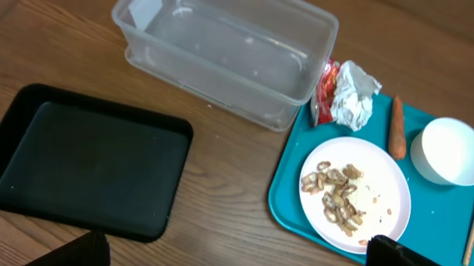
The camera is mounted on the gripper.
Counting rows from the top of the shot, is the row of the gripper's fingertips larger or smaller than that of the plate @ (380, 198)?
larger
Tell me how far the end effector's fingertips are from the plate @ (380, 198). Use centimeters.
41.6 centimetres
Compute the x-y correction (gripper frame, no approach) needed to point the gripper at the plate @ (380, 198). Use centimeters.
23.0 centimetres right, 19.1 centimetres down
